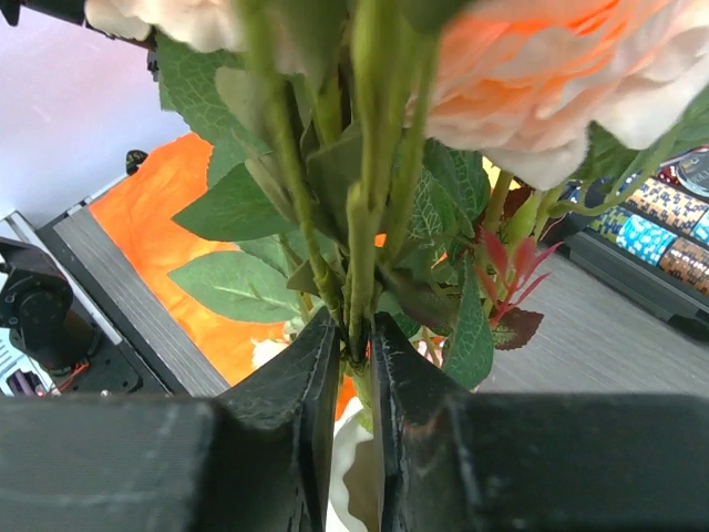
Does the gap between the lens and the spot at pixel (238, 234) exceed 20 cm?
no
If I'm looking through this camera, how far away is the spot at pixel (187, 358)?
52.6 cm
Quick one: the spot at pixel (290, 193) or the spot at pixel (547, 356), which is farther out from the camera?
the spot at pixel (547, 356)
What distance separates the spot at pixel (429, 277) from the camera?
12.6 cm
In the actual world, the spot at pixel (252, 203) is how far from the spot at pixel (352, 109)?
4.2 cm
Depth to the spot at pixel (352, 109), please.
8.0 cm
